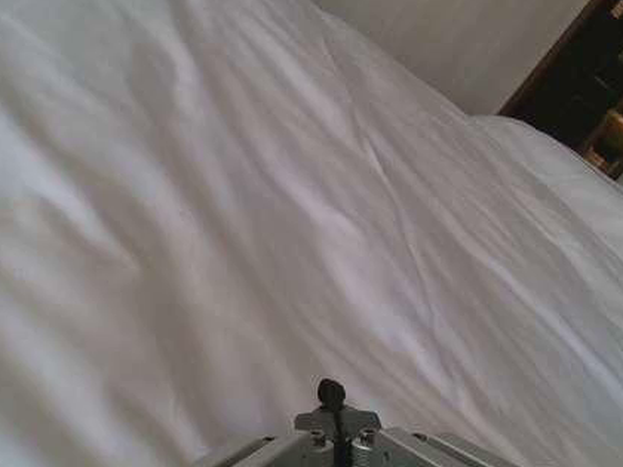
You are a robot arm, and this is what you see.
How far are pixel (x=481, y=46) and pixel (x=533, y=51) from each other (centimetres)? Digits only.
32.0

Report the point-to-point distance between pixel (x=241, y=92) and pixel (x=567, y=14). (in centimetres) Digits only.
347.6

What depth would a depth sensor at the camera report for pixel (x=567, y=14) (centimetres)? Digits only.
346.3

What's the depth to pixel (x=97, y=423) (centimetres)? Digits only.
17.8

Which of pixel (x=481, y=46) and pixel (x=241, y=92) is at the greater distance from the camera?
pixel (x=481, y=46)

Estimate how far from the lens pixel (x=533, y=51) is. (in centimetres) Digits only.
355.0

